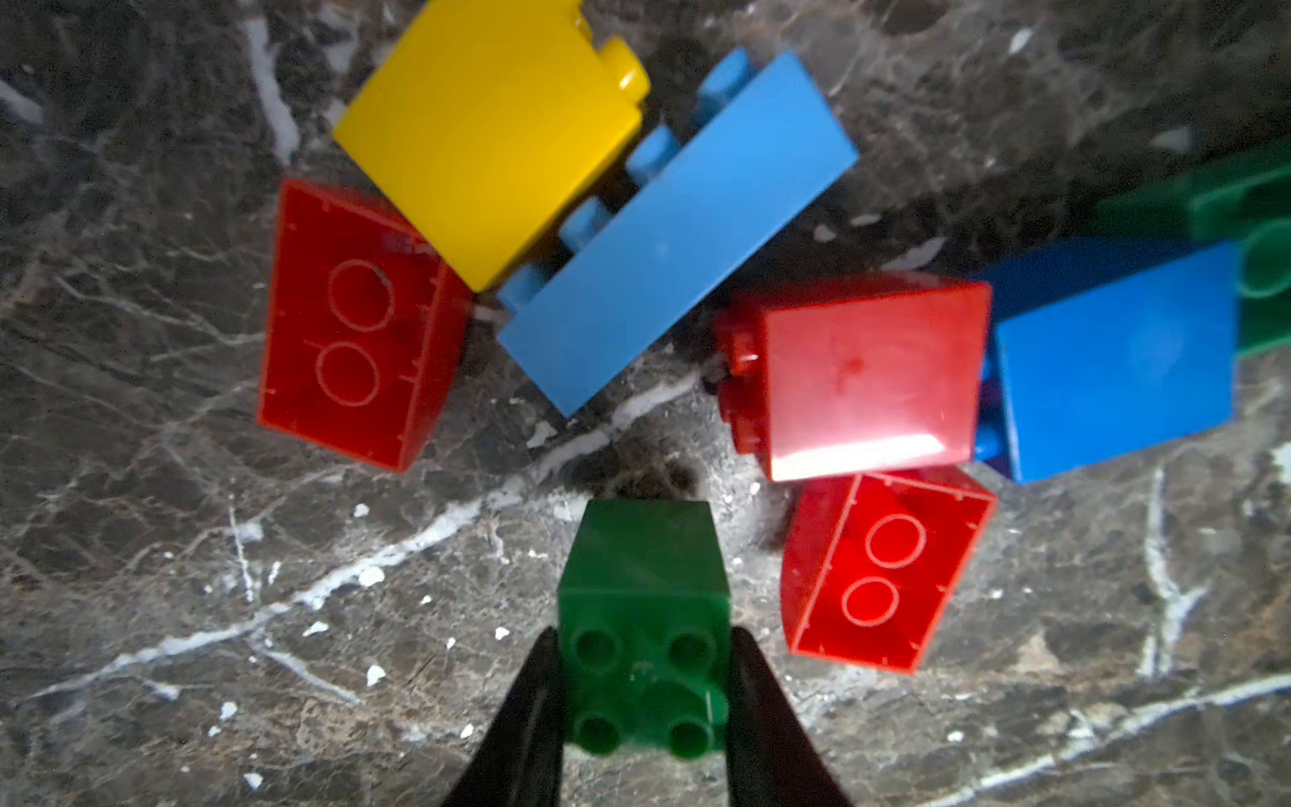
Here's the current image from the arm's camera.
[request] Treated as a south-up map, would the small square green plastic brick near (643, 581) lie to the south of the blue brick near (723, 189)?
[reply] no
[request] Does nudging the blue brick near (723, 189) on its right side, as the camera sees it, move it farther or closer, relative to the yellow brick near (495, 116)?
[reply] closer
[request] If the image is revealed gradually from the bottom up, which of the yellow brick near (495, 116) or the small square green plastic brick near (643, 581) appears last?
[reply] the yellow brick
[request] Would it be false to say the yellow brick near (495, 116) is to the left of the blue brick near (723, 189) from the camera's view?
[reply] no
